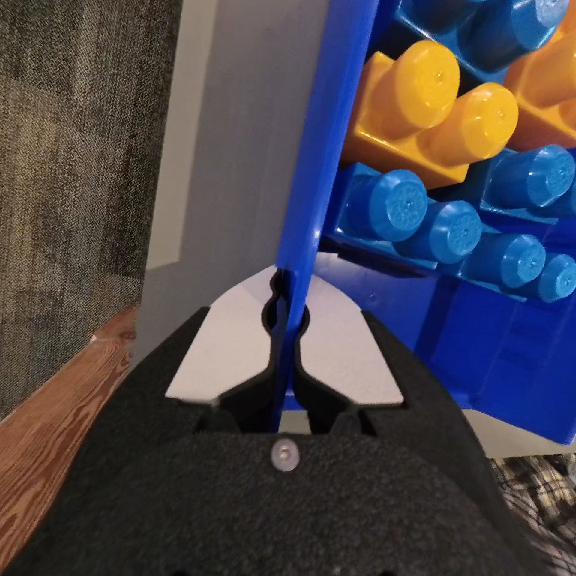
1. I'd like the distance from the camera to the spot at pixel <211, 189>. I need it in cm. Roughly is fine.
16cm
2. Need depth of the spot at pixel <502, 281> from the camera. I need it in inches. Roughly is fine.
5in
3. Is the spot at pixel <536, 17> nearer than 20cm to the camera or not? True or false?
true
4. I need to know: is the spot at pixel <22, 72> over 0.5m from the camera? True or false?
true
